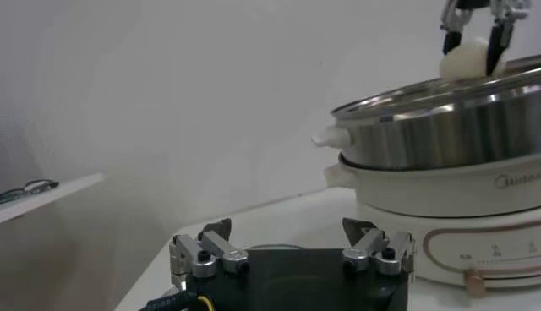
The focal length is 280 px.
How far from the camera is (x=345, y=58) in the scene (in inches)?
27.18

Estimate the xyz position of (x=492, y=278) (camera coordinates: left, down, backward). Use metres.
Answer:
(-0.224, 0.123, -0.281)

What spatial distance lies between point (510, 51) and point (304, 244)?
704mm

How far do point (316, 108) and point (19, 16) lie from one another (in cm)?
76.5

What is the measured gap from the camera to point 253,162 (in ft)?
2.424

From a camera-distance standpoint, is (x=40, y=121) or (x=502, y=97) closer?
(x=502, y=97)

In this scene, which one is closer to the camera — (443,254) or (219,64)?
(443,254)

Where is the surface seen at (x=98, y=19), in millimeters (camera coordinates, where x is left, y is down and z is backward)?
(431, -343, -677)

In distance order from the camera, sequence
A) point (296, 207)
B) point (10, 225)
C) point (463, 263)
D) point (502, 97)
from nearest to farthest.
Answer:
point (502, 97) < point (463, 263) < point (296, 207) < point (10, 225)

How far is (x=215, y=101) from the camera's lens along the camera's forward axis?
71.1cm

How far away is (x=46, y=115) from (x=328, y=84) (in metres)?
0.736

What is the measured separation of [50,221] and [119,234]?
19.5 cm

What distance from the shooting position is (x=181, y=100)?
0.710 m

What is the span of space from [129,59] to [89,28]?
0.121 m

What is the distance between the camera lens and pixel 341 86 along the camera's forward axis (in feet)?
2.307

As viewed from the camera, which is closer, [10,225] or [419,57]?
[419,57]

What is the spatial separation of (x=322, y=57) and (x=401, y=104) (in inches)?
17.83

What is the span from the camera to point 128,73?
27.49 inches

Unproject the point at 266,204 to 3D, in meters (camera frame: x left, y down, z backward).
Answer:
(0.018, 0.124, -0.755)

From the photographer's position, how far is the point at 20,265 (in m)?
0.790

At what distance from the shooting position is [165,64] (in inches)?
27.36

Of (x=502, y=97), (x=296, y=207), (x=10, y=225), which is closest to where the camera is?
(x=502, y=97)

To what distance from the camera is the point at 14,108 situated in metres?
0.714
